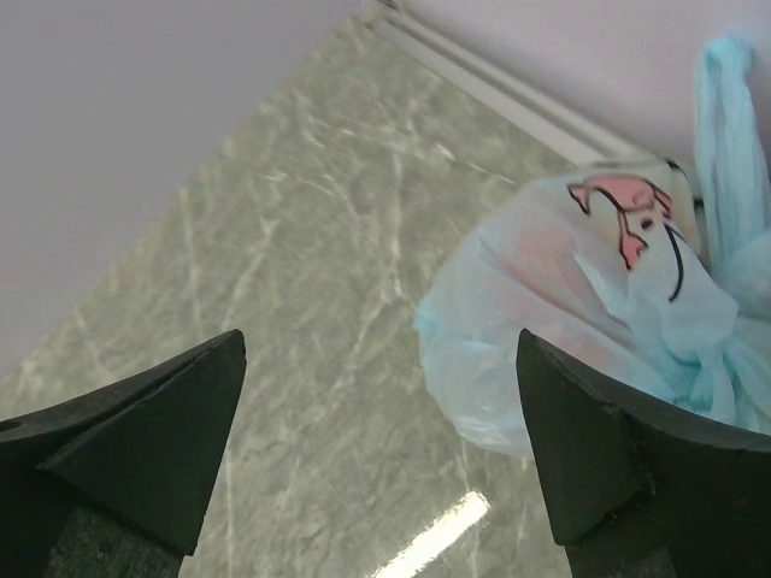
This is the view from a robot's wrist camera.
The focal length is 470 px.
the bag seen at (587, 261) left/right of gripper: Right.
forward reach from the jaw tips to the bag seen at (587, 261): 7.6 centimeters.
